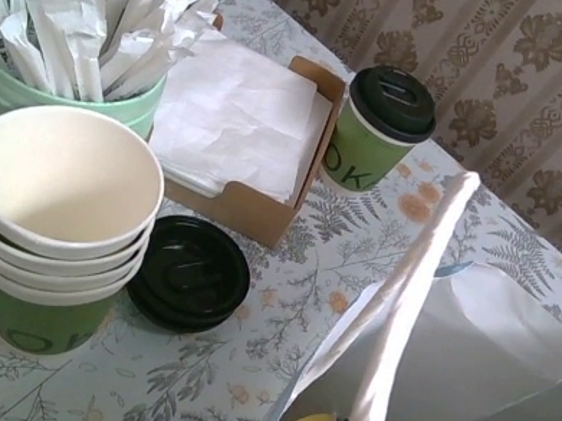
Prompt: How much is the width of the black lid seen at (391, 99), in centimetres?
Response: Close to 8.6 centimetres.

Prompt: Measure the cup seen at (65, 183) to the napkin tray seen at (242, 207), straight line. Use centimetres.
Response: 17.4 centimetres or so.

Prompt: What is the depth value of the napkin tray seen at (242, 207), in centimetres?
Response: Around 47.0 centimetres.

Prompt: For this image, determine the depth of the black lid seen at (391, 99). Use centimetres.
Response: 50.3 centimetres from the camera.

